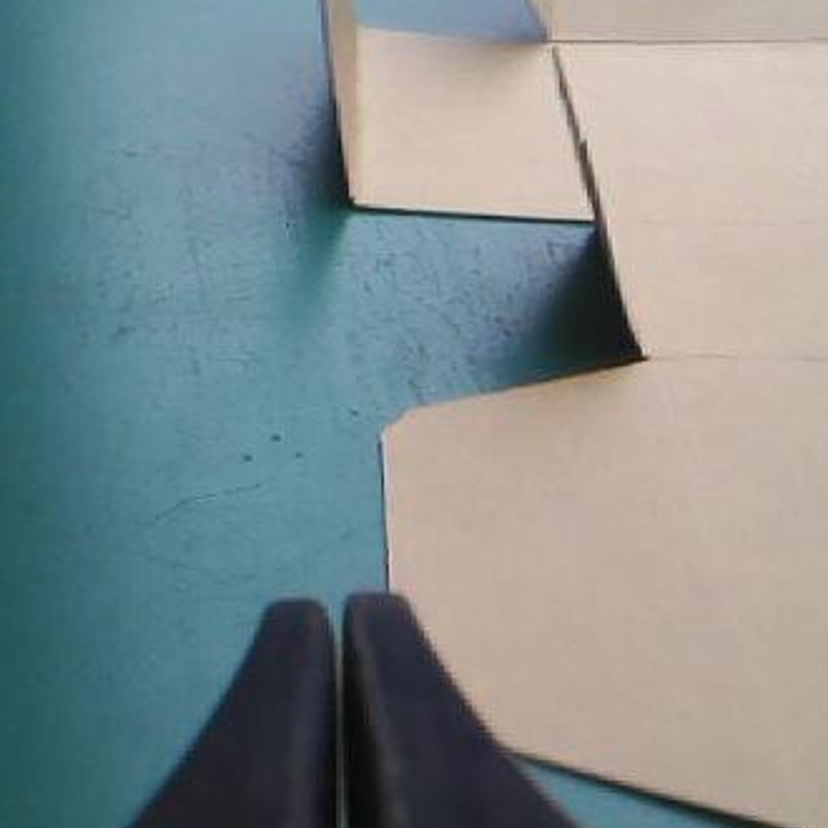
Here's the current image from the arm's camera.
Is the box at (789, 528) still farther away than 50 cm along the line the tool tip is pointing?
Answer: No.
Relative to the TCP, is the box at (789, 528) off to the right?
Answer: Yes.
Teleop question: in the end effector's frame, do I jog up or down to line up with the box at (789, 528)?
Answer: Down.
